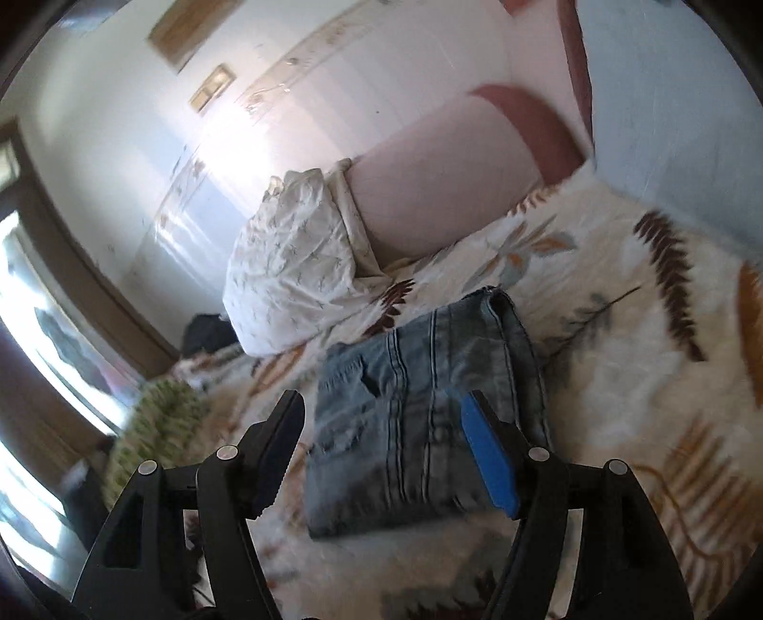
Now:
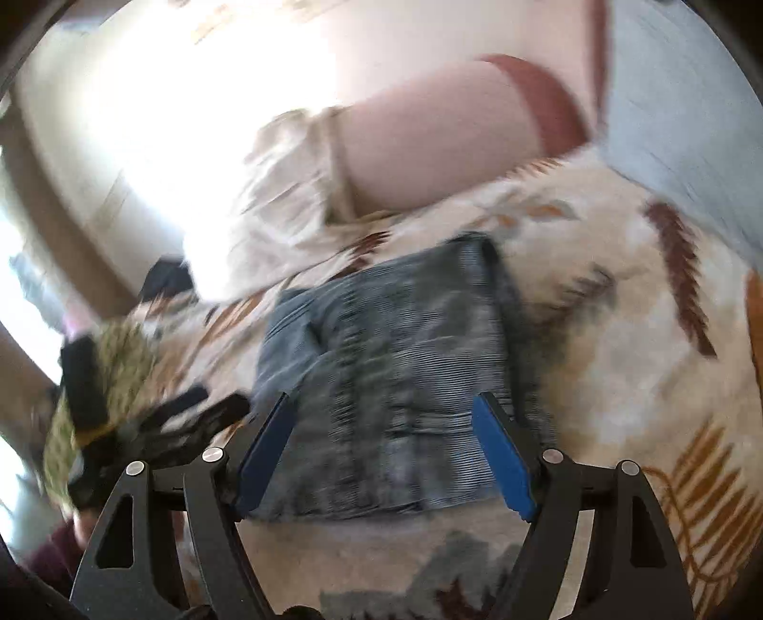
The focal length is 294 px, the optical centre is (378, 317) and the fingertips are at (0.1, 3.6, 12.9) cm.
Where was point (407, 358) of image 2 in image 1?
[444, 394]
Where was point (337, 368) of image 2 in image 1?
[388, 406]
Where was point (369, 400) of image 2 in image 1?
[412, 424]
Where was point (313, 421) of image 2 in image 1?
[367, 443]
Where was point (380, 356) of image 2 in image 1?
[423, 395]
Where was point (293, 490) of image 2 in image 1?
[349, 495]
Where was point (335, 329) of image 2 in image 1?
[386, 379]
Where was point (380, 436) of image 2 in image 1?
[421, 447]
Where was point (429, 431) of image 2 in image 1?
[460, 444]
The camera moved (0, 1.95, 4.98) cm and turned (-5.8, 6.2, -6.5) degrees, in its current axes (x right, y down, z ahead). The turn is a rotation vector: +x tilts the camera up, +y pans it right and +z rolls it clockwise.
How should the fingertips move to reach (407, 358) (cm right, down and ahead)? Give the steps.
In image 1: (444, 394)
Lens distortion: too large to triangulate
Depth by eye ≈ 17.1 cm
Right of the camera = (x - centre x) * depth / focal length = (407 - 378) * 17.1 / 294 = 1.7 cm
Down from the camera = (y - centre y) * depth / focal length = (358 - 317) * 17.1 / 294 = 2.4 cm
Offset = (right, down, depth) - fingertips = (1.7, 2.4, 17.1) - (0.1, 3.6, 12.9) = (1.6, -1.2, 4.2) cm
Between the fingers? no
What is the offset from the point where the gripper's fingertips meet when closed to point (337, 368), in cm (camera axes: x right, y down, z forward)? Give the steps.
In image 1: (388, 406)
Lens distortion: too large to triangulate
Depth by eye ≈ 17.9 cm
Right of the camera = (x - centre x) * depth / focal length = (337 - 378) * 17.9 / 294 = -2.5 cm
Down from the camera = (y - centre y) * depth / focal length = (368 - 317) * 17.9 / 294 = 3.1 cm
Offset = (right, down, depth) - fingertips = (-2.5, 3.1, 17.9) - (0.1, 3.6, 12.9) = (-2.6, -0.5, 5.0) cm
Between the fingers? no
